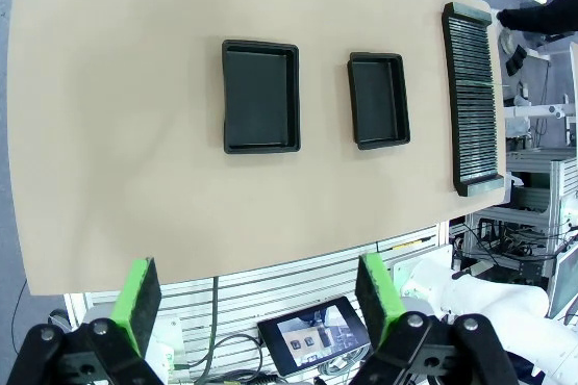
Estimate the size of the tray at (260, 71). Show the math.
Physical span ≈ 19.0 cm
Edges: (259, 42), (261, 152)
Apparent span = √((261 - 259)² + (152 - 42)²) = 110 px
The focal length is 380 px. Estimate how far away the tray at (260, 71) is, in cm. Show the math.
Depth = focal length × physical span / apparent span = 380 × 19.0 / 110 = 65.6 cm
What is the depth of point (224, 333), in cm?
79.2
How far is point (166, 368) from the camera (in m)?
0.652
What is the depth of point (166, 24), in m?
0.593
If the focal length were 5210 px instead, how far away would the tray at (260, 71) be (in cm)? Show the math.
Depth = focal length × physical span / apparent span = 5210 × 19.0 / 110 = 899.9 cm
